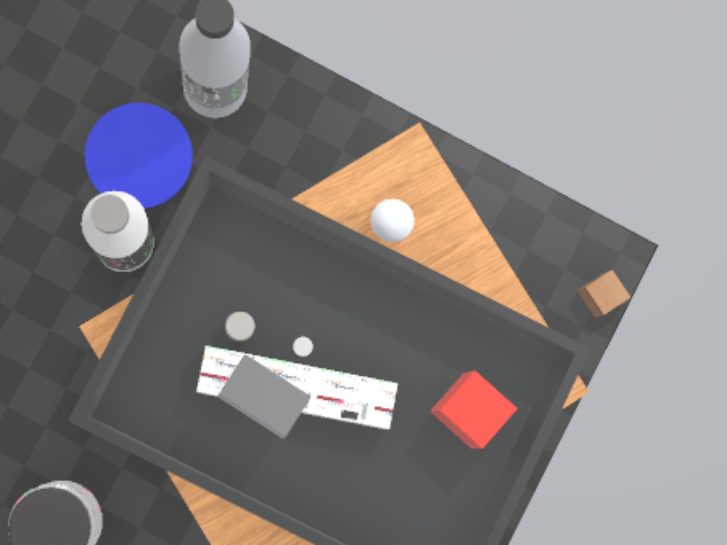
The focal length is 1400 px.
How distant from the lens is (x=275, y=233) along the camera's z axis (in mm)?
1298

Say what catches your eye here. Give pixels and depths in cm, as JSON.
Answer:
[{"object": "cylinder", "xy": [240, 327], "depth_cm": 126.3}, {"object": "block", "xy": [473, 410], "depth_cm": 123.9}, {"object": "jar", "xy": [55, 524], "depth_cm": 115.5}]

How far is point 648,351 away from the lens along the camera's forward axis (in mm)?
2232

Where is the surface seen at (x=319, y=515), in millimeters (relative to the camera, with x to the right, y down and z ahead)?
(-40, 221, 1273)

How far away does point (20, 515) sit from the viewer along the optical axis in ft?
3.78

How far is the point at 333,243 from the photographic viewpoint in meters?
1.28

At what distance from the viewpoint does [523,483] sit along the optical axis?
1223 mm

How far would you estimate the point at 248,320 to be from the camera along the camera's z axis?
1265mm

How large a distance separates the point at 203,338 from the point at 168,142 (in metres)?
0.19

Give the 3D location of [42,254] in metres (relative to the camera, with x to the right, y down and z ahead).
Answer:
(-0.296, -0.016, 1.276)

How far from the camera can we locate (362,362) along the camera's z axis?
1293 millimetres

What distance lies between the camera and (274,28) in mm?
2228

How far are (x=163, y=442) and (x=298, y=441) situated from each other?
4.86 inches

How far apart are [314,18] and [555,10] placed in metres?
0.39

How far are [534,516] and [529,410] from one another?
36.28 inches
